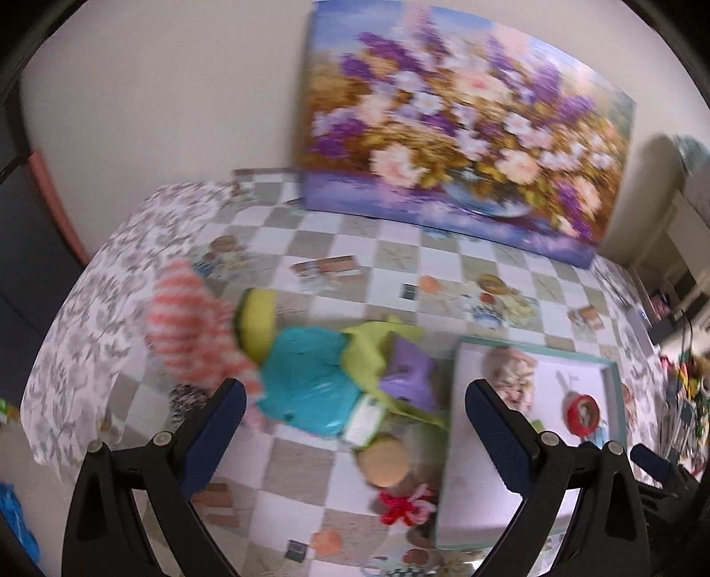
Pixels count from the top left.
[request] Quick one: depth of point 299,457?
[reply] 9.4in
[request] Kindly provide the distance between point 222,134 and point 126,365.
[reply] 19.4in
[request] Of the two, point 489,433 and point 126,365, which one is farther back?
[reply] point 126,365
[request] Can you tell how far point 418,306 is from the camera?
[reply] 13.7in
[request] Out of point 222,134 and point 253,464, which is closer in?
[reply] point 253,464
